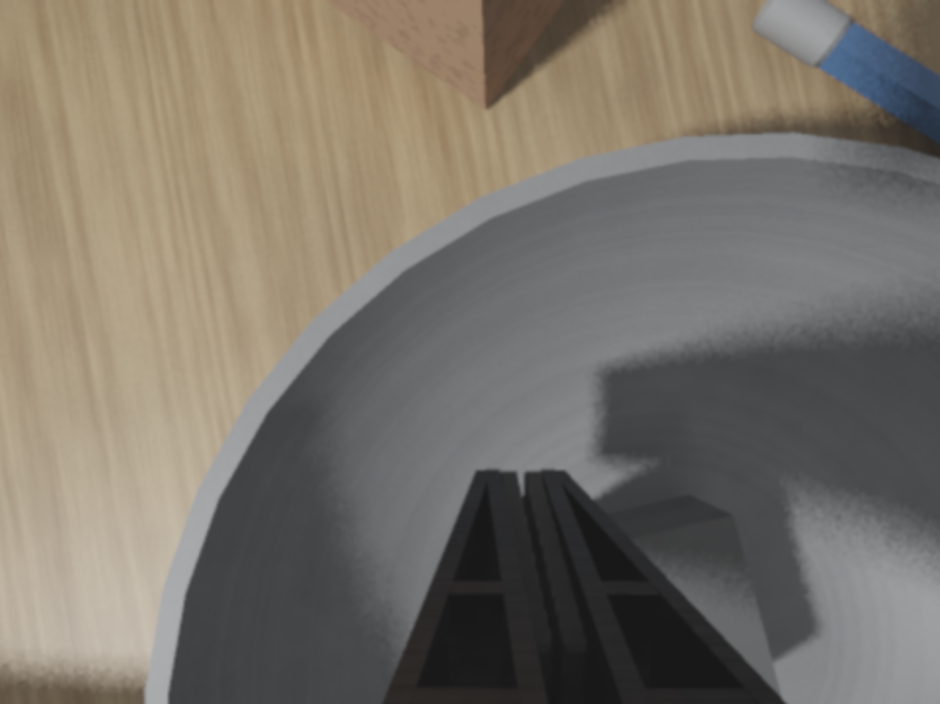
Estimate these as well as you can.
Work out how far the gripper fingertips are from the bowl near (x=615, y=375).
1.8 in
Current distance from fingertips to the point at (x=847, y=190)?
2.4 in
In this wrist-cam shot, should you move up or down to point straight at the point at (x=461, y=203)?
Up
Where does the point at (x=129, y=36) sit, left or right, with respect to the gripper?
Left
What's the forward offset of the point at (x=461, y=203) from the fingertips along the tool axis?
2.5 in
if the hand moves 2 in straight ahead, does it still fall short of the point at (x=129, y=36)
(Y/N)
Y
